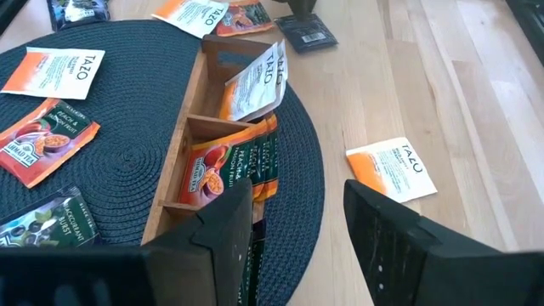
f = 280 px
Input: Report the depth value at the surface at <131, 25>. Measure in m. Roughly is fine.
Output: 0.34 metres.
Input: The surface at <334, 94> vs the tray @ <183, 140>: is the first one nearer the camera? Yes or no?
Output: No.
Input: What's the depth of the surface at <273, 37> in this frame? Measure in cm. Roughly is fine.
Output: 36 centimetres.
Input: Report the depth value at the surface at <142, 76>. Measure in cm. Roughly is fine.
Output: 30 centimetres.
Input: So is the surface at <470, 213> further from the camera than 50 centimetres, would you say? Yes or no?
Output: No.
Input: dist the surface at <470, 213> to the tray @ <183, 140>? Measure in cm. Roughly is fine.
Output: 29 centimetres.
